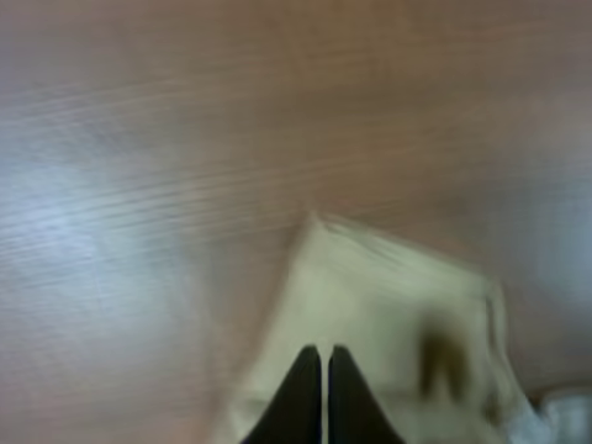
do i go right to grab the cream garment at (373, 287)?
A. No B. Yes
B
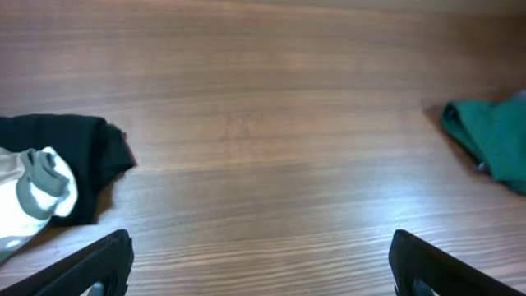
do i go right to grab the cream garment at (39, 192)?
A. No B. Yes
A
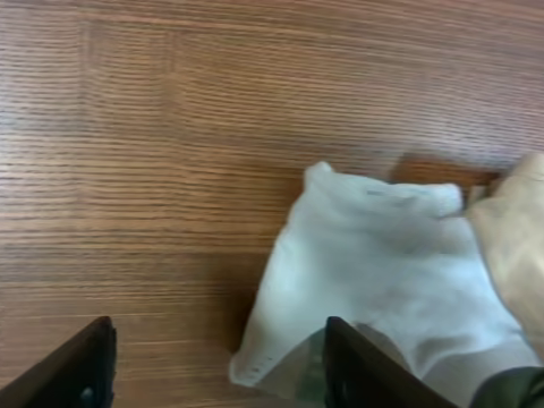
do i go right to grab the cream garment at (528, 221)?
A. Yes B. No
A
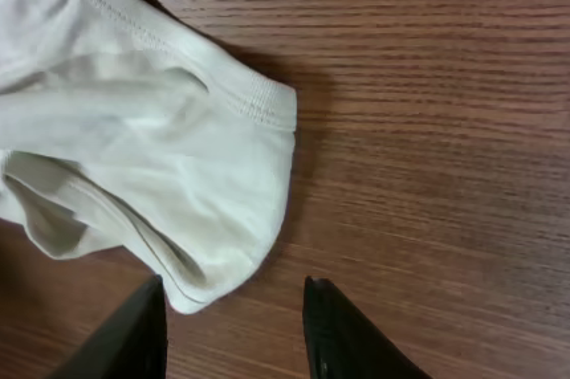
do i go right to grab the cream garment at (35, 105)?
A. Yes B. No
B
